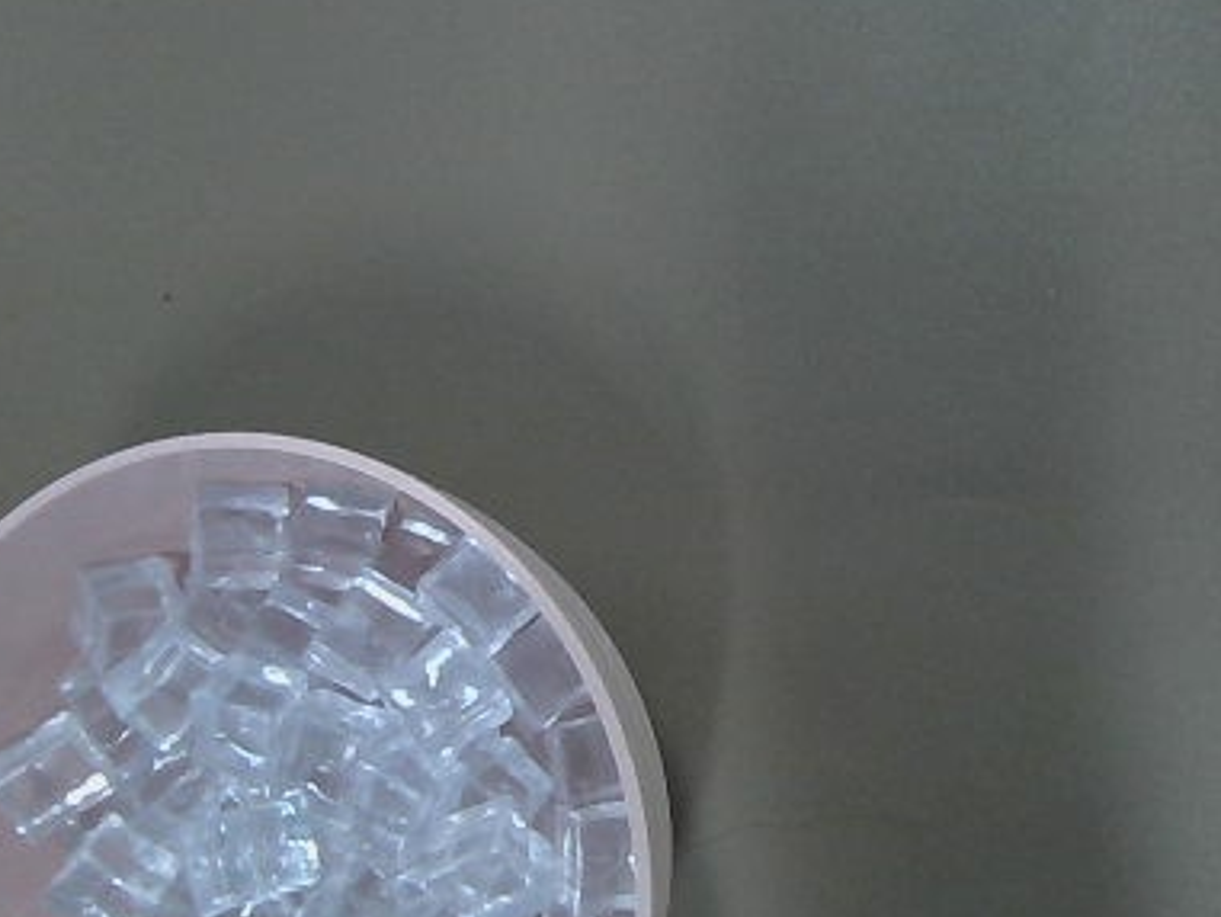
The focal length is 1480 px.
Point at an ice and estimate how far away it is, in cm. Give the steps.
Position in the image: (46, 780)
Edges: (9, 812), (94, 744)
Size in pixels = sqrt((94 - 9)^2 + (812 - 744)^2) = 109 px
Physical size ≈ 2.7 cm
Depth = focal length * physical size / size in pixels = 1480 * 2.7 / 109 = 36.7 cm
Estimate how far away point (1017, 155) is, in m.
0.40
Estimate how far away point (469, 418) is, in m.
0.43
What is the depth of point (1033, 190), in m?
0.39
